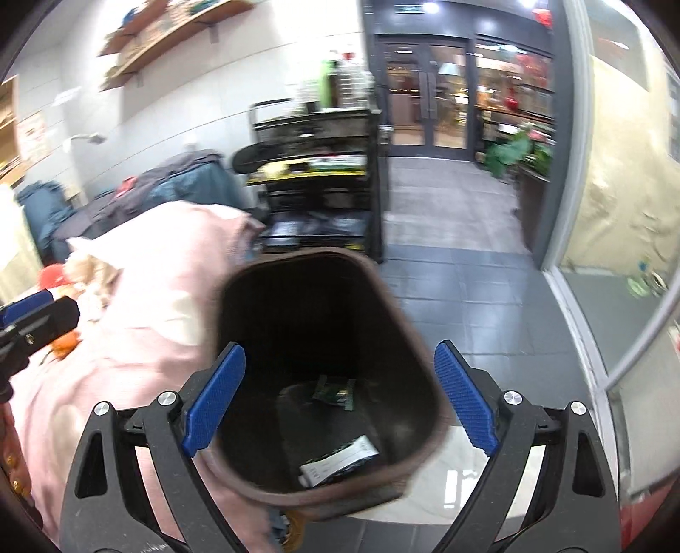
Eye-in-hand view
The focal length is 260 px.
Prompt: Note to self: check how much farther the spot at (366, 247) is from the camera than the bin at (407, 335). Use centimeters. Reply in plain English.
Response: 51.8 cm.

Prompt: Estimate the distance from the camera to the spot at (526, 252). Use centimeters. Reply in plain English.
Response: Close to 154.7 cm.

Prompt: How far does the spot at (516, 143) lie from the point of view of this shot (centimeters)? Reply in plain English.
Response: That's 134.5 cm.

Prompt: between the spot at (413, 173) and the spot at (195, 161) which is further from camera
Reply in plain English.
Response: The spot at (413, 173) is deeper.

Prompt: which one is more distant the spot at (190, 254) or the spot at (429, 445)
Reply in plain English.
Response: It would be the spot at (190, 254).

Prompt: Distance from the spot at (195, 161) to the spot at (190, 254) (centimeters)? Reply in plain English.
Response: 96.6 cm

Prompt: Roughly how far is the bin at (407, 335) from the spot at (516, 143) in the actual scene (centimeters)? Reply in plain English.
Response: I get 186.4 cm.

